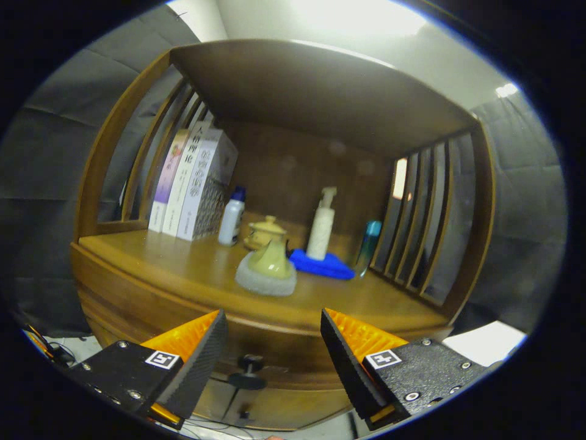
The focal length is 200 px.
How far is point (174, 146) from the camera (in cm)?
32.5
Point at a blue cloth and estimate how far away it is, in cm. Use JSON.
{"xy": [329, 267], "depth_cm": 35.6}
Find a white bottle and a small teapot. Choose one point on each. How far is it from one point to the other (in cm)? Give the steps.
White bottle: pixel (234, 209), depth ~ 38.9 cm
Small teapot: pixel (266, 231), depth ~ 39.2 cm
Gap across the image ~ 8.0 cm
Depth gap = 39.2 - 38.9 = 0.3 cm
Straight-line distance = sqrt(gap across the image**2 + depth gap**2) = sqrt(8.0**2 + 0.3**2) = 8.0 cm
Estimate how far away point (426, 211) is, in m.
0.312
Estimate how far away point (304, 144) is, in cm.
49.8
